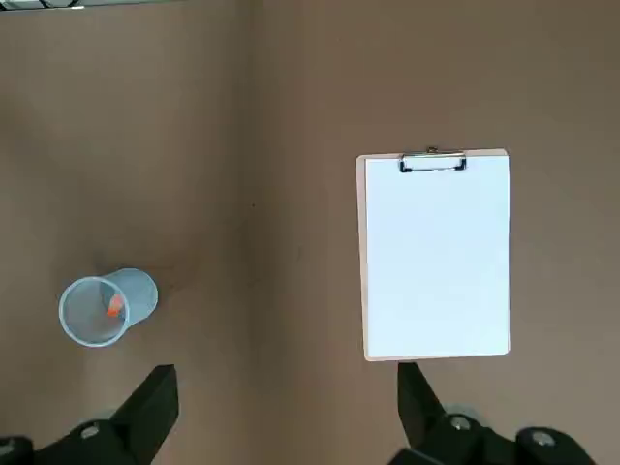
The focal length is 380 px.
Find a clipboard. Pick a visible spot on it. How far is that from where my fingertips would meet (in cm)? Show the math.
Where the fingertips would meet: pixel (290, 365), depth ≈ 15.6 cm
Clipboard: pixel (433, 205), depth ≈ 55.8 cm
Forward = object depth − fingertip depth = 55.8 − 15.6 = 40.2 cm
Right of the fingertips ≈ 19.1 cm
Down from the fingertips ≈ -9.7 cm
Straight-line distance = √(forward² + right² + down²) = √(40.2² + 19.1² + (-9.7)²) = 45.6 cm
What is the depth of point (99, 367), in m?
0.57
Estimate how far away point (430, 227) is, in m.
0.56
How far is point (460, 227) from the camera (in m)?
0.56
